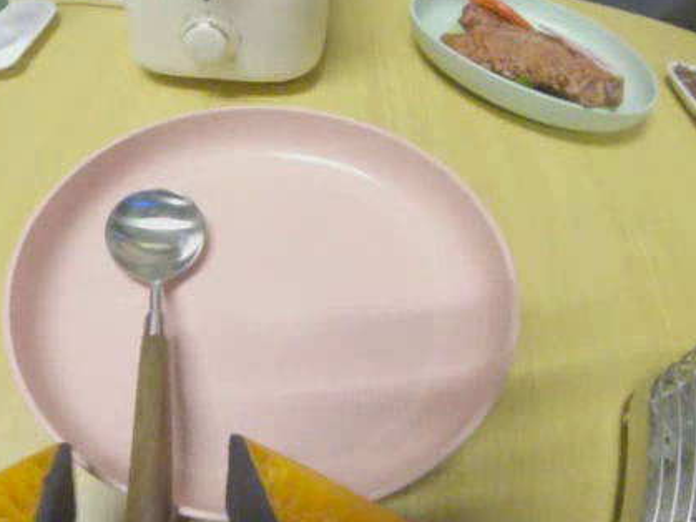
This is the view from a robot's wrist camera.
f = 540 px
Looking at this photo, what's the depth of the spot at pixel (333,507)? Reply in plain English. It's 11.2 cm away.
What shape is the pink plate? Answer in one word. Round
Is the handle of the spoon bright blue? No, it's brown.
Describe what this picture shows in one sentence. A spoon with a brown handle rests on a pink plate on a yellowish table, with a dish of what looks like meat and a cream-colored appliance with a knob behind it.
